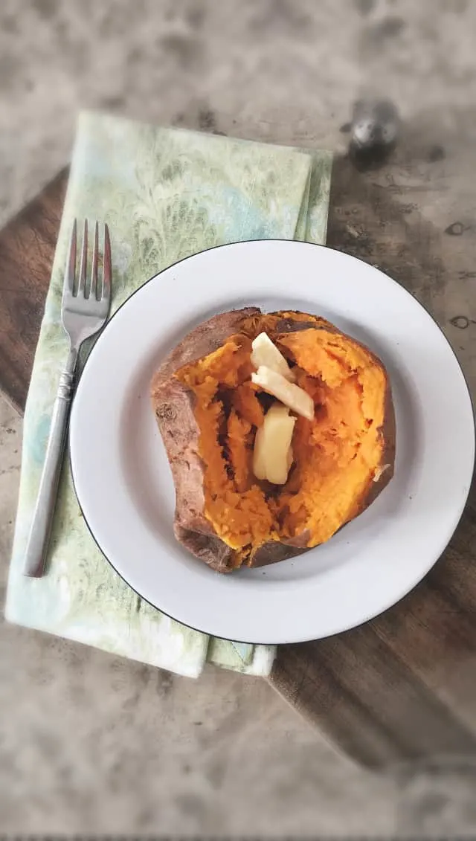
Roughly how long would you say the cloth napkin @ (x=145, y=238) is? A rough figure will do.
28 cm
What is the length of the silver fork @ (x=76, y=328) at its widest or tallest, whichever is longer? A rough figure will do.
19 cm
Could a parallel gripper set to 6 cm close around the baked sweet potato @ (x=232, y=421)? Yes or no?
no
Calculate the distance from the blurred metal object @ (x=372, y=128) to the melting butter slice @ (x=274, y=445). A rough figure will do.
22 cm
